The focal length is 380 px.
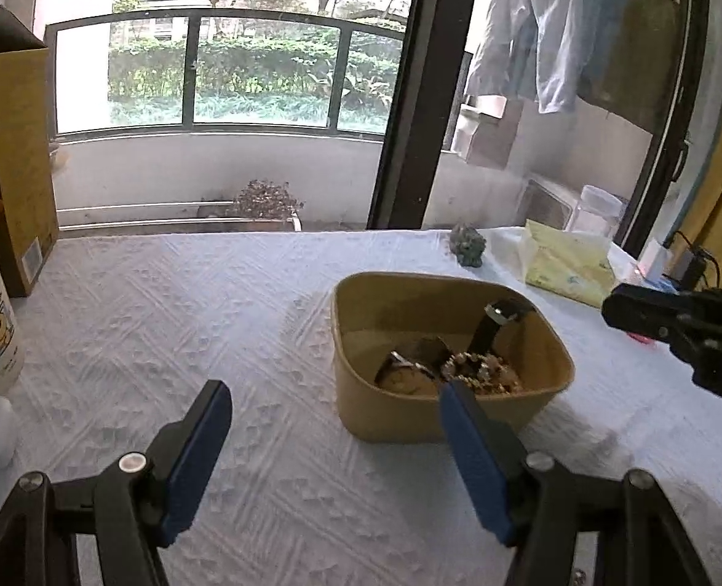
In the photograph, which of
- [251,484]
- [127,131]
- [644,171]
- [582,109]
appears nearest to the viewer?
[251,484]

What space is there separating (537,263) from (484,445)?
1.221ft

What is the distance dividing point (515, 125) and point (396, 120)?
6.157 ft

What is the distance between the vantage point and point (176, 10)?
1.243 m

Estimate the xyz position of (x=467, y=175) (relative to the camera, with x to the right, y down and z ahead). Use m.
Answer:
(0.655, -0.709, 2.159)

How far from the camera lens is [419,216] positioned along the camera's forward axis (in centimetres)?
61.2

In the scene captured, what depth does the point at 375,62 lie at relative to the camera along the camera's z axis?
1.743 meters

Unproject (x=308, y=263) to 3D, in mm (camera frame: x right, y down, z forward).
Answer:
(-52, -29, 374)

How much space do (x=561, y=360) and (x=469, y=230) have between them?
23.0 cm

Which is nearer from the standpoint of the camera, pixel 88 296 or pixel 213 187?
pixel 88 296

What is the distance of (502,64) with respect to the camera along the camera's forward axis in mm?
1279

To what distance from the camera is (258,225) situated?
1662 mm

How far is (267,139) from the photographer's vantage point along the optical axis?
1.697 m

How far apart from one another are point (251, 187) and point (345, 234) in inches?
54.94

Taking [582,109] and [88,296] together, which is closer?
[88,296]

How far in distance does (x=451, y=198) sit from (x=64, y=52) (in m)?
2.341

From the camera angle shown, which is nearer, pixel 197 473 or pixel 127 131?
pixel 197 473

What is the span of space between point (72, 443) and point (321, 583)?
0.532 ft

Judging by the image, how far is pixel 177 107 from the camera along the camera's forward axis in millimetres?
1551

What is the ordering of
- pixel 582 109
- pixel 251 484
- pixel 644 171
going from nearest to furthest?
pixel 251 484, pixel 644 171, pixel 582 109

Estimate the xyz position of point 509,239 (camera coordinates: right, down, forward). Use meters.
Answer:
(0.216, -0.077, 0.516)

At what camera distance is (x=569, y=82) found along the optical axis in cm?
100.6

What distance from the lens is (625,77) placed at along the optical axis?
42.62 inches
